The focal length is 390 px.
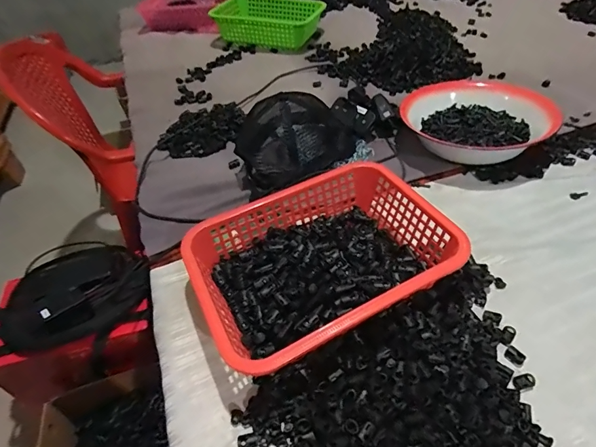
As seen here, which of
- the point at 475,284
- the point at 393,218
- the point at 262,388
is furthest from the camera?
the point at 393,218

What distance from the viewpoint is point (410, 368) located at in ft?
1.265

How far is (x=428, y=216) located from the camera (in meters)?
0.487

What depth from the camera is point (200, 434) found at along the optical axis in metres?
0.393

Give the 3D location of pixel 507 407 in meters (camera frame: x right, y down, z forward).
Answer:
(0.205, 0.180, 0.378)

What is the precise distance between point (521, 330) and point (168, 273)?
450 millimetres

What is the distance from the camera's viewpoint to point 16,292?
738 millimetres

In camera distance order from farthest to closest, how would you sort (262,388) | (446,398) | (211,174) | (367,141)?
(367,141)
(211,174)
(262,388)
(446,398)

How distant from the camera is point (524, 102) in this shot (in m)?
0.665

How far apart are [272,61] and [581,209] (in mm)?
765

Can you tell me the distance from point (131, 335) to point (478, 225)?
62.4 centimetres

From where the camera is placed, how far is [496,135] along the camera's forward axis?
684mm

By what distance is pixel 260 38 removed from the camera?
3.435 ft

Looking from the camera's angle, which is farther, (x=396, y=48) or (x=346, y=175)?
(x=396, y=48)

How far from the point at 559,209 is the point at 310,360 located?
0.456 m

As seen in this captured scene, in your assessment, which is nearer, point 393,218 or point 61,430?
point 393,218

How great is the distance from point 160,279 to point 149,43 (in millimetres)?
817

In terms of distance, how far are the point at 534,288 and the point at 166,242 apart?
510 millimetres

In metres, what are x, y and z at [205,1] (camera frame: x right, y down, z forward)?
(-0.303, -0.731, 1.276)

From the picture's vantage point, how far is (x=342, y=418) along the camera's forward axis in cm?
36.9

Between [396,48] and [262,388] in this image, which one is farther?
[396,48]

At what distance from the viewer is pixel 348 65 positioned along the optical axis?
0.967 m

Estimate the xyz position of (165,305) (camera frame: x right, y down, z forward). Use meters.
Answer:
(-0.170, 0.105, 0.497)
